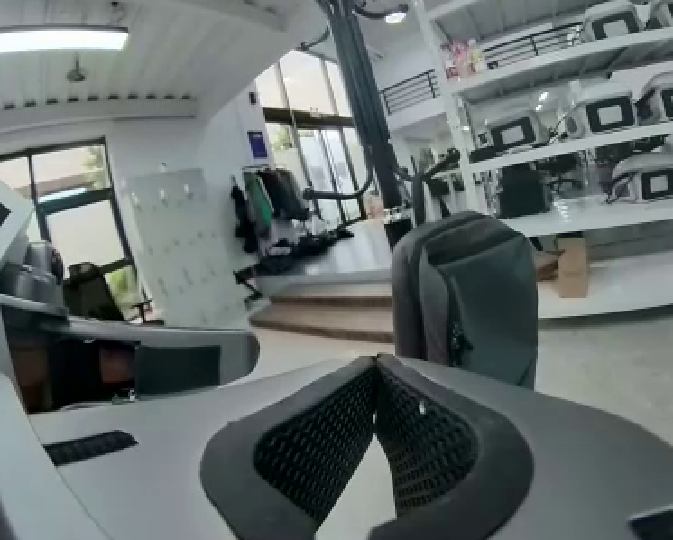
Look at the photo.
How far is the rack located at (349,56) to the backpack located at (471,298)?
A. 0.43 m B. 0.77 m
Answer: A. 0.43 m
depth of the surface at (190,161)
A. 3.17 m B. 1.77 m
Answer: A. 3.17 m
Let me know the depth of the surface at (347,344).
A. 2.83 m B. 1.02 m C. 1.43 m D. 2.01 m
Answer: D. 2.01 m
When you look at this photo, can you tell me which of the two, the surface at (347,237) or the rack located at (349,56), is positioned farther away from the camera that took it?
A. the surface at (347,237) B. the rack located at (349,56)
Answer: A. the surface at (347,237)
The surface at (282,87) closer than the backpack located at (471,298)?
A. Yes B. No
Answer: B. No
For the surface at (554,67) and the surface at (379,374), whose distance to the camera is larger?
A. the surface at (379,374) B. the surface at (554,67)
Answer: B. the surface at (554,67)
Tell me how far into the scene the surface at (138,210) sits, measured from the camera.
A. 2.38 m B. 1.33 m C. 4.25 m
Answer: A. 2.38 m
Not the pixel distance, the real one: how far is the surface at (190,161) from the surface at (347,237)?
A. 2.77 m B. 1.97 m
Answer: A. 2.77 m
